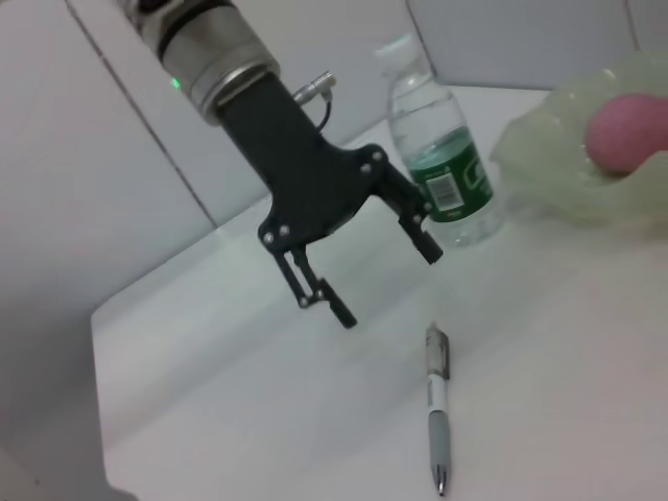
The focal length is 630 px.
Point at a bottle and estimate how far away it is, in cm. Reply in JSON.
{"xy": [432, 138], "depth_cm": 49.8}
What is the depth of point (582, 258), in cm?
45.8
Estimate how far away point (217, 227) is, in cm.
90.9
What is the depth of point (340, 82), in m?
0.917
